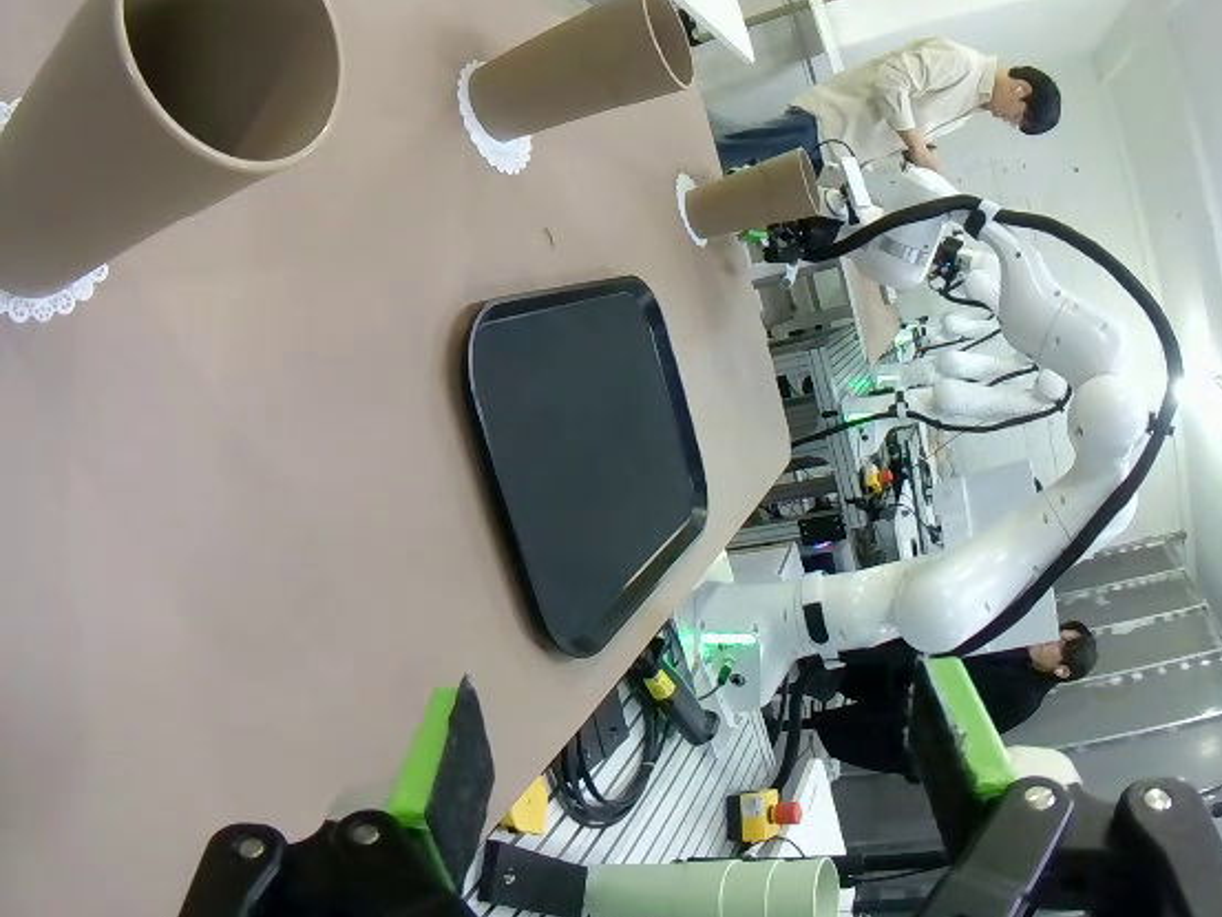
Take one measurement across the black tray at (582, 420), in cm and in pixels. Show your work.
Physical span ≈ 26.1 cm
Edge pixels: (547, 292), (632, 610)
Span in the image = √((632 - 547)² + (610 - 292)²) = 329 px
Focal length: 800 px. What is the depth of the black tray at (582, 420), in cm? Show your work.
Distance from the camera = focal length · physical span / span in the image = 800 · 26.1 / 329 = 63.5 cm
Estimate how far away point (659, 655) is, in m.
0.906
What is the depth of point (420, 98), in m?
0.506
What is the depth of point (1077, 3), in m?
3.637
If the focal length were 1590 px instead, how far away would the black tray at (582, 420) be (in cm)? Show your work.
Distance from the camera = focal length · physical span / span in the image = 1590 · 26.1 / 329 = 126.1 cm
